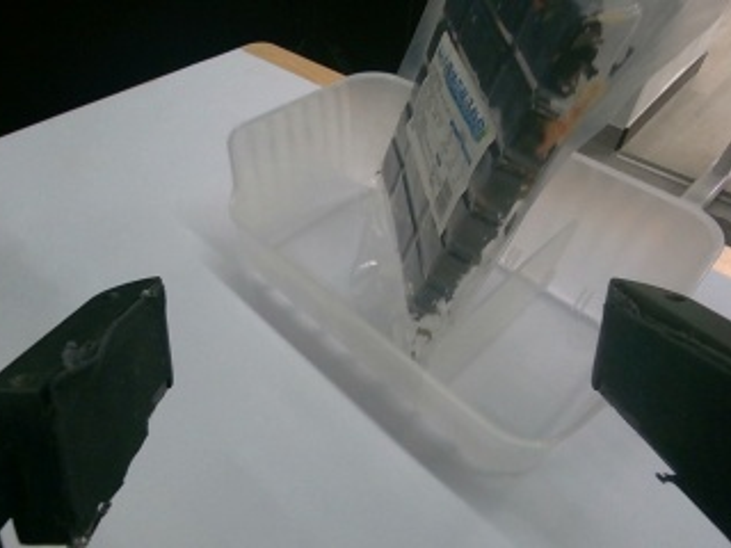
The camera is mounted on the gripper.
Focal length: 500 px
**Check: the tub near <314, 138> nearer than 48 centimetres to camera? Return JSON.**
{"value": true}

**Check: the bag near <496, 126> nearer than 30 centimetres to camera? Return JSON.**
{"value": true}

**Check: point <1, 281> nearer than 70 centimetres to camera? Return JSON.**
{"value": true}

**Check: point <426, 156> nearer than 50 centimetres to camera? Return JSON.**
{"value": true}

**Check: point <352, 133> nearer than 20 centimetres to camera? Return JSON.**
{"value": false}

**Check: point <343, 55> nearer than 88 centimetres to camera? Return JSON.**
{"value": false}

